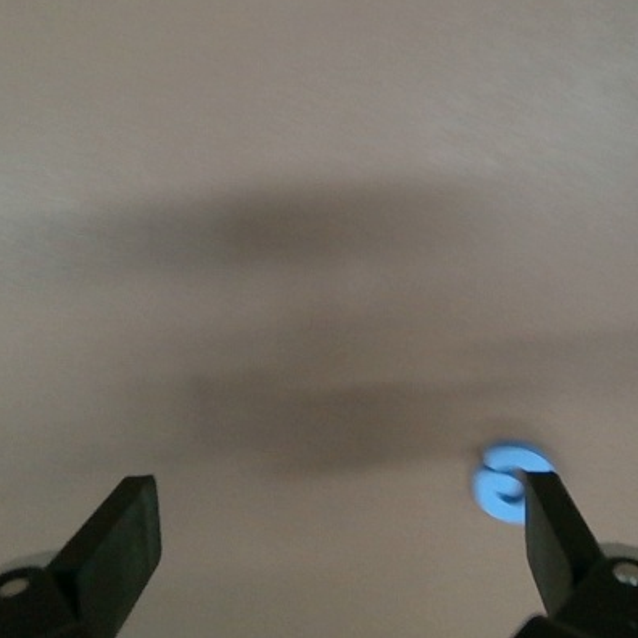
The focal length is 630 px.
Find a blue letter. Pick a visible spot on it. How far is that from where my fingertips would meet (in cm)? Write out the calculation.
Where the fingertips would meet: at (342, 482), depth ≈ 16.4 cm
Blue letter: at (511, 485), depth ≈ 24.9 cm
Forward = object depth − fingertip depth = 24.9 − 16.4 = 8.5 cm
Right of the fingertips ≈ 6.2 cm
Down from the fingertips ≈ 3.2 cm
Total distance = √(forward² + right² + down²) = √(8.5² + 6.2² + 3.2²) = 11.0 cm
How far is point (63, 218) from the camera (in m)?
0.26
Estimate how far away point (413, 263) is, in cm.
24.6
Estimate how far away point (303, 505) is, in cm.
26.3
